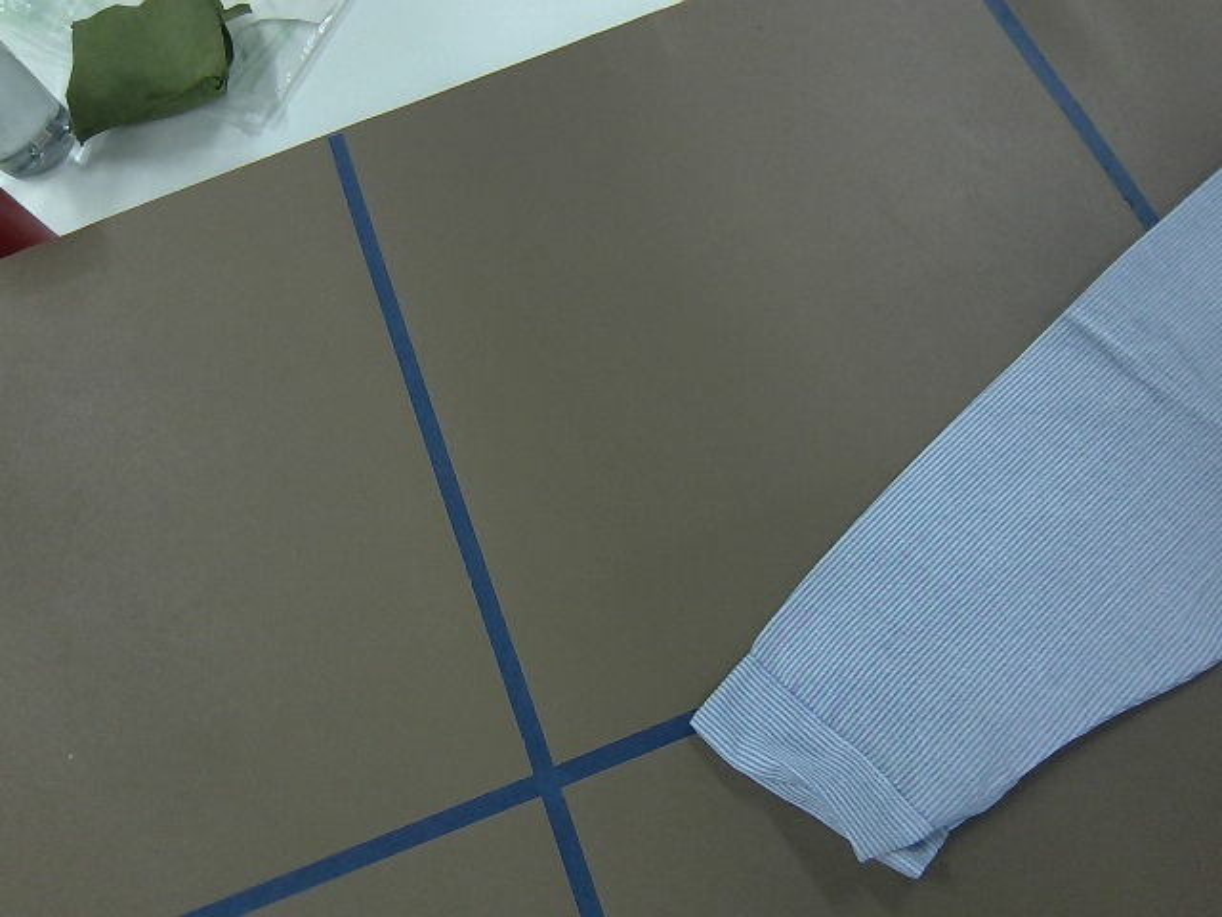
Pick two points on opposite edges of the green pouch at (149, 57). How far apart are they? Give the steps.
Physical span: about 11.8 cm
Opposite edges: (72, 81), (227, 35)
Apparent span = sqrt((227 - 72)^2 + (81 - 35)^2) = 162 px
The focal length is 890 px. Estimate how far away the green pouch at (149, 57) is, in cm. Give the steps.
Distance = focal length * physical span / apparent span = 890 * 11.8 / 162 = 64.8 cm
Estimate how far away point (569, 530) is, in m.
0.446
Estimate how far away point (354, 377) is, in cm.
48.4
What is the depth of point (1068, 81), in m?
0.506
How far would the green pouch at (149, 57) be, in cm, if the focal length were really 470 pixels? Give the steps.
Distance = focal length * physical span / apparent span = 470 * 11.8 / 162 = 34.2 cm
